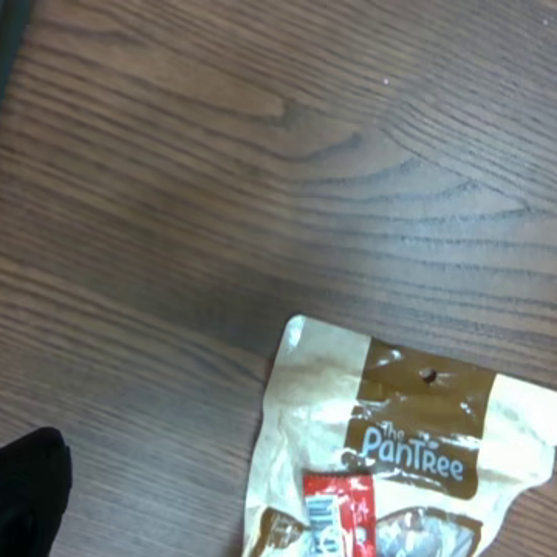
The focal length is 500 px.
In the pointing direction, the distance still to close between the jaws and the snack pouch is one hundred twenty-five millimetres.
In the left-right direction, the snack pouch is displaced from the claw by twenty-nine millimetres to the right.
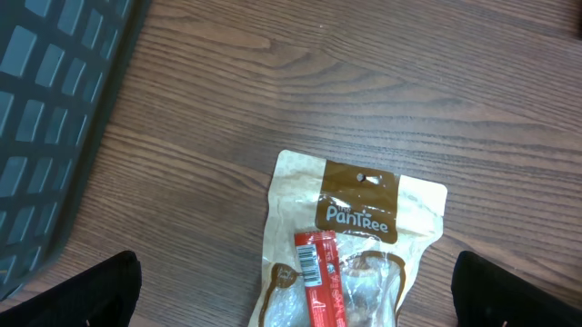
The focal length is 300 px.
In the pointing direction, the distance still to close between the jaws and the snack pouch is one hundred forty-three millimetres.
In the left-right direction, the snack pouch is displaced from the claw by seventy-seven millimetres to the right.
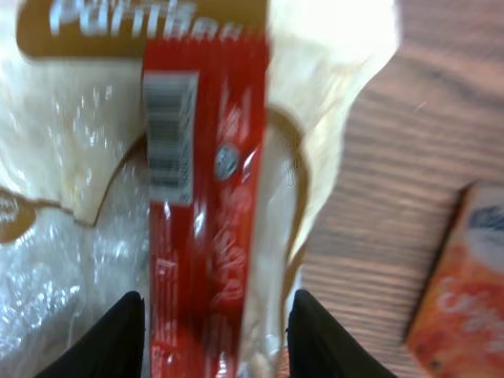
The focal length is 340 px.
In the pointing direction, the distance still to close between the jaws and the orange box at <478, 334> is fourteen millimetres.
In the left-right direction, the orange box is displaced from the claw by ninety-five millimetres to the right.
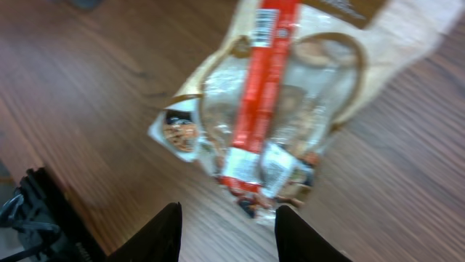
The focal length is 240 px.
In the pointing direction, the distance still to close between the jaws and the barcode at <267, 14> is one hundred forty millimetres.
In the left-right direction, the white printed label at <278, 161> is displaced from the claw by thirty-eight millimetres to the right.
